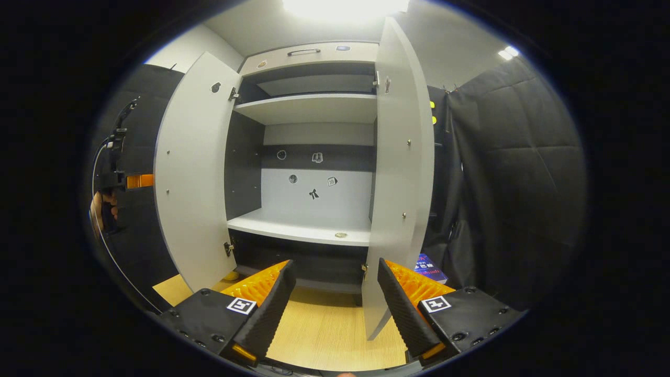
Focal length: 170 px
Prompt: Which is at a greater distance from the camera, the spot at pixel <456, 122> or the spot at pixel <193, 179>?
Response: the spot at pixel <456, 122>

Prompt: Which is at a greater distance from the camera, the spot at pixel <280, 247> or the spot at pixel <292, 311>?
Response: the spot at pixel <280, 247>

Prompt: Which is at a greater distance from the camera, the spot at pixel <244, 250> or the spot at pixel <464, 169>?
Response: the spot at pixel <464, 169>

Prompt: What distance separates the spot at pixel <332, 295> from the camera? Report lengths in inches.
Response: 21.4 in

